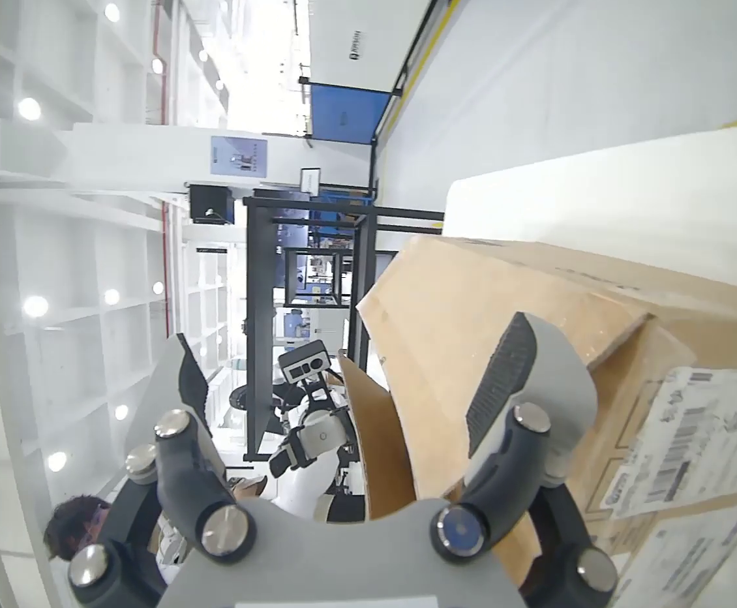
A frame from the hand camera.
Judge whether the spot at x=318, y=451 lies more than 8 in away from the camera. Write 1 for yes and 0 for no. 1
Which object, the spot at x=533, y=181 or the spot at x=391, y=550, has more distance to the camera? spot at x=533, y=181
From this vantage point, how far off is the spot at x=609, y=340? Report lengths in inches. Number only. 4.8
Estimate the distance between the camera and the spot at x=151, y=449. Report lengths in inches. Number only. 2.9
